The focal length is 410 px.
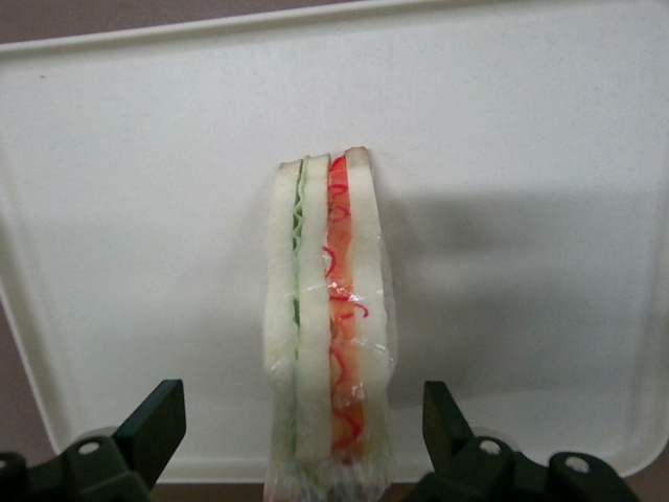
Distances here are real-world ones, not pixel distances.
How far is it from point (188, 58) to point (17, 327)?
0.19 metres

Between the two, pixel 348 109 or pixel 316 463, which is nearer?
pixel 316 463

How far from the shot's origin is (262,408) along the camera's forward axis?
0.25m

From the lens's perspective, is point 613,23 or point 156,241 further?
point 156,241

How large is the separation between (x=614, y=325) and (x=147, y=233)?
0.26 m

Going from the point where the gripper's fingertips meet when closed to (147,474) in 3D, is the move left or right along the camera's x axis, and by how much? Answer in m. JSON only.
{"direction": "left", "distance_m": 0.044}

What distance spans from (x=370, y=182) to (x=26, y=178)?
0.19m

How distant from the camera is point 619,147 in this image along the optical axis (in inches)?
7.50

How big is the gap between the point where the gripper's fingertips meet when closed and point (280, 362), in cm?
3.5

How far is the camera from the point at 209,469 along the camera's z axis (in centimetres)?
26.8

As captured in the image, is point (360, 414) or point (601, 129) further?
point (601, 129)

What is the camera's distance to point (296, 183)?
184mm

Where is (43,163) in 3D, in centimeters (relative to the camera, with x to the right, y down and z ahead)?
(-16.0, -5.0, 21.9)

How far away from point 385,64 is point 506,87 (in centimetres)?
5.7

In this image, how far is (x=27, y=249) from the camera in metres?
0.23

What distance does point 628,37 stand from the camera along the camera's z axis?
17.7cm

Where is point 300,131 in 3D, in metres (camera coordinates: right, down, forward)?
(-0.018, -0.062, 0.202)

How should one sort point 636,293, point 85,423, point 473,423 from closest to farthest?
point 636,293, point 473,423, point 85,423

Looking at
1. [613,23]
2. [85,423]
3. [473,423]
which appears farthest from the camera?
[85,423]

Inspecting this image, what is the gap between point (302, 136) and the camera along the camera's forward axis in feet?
0.66

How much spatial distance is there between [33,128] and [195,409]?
185 mm

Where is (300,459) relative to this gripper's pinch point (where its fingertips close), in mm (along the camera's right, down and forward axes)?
(0, 16, -28)

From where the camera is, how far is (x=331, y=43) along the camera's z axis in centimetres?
18.9

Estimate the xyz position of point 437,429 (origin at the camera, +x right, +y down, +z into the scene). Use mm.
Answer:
(31, 53, 125)

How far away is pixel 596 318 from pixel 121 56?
279mm

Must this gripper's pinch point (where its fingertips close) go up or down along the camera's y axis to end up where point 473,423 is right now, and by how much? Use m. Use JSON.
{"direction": "down", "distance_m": 0.047}

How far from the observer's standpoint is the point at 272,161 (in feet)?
0.68
